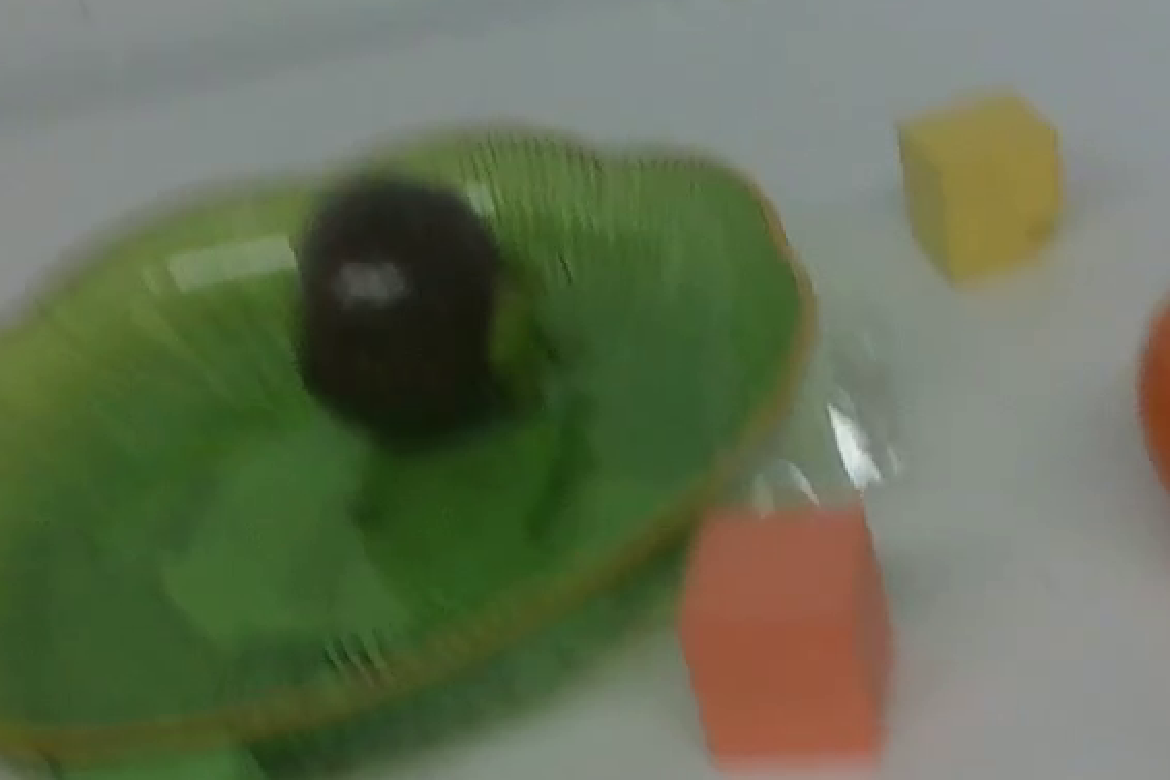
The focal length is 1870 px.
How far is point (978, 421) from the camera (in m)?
0.466
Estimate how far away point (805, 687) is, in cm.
37.2
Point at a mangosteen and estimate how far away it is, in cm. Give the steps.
Position in the image: (414, 311)
Edge pixels: (412, 181), (412, 443)
Apparent span = 443 - 181 = 262 px
Physical span ≈ 6.8 cm
Depth = focal length · physical span / apparent span = 1870 · 6.8 / 262 = 48.5 cm
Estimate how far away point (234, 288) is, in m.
0.538
